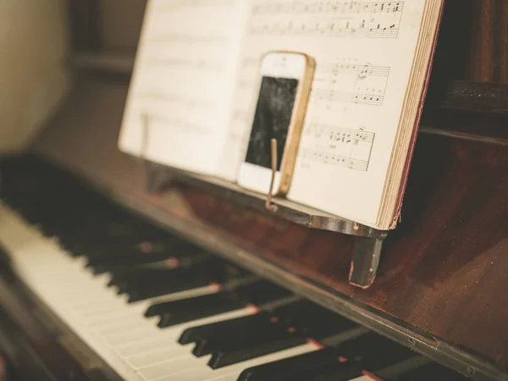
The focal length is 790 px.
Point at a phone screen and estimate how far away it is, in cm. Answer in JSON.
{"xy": [272, 120], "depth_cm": 66.8}
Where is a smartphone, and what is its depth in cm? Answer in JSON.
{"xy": [277, 121], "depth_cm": 66.5}
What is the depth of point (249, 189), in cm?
67.9
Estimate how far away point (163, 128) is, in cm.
79.6
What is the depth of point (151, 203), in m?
0.872
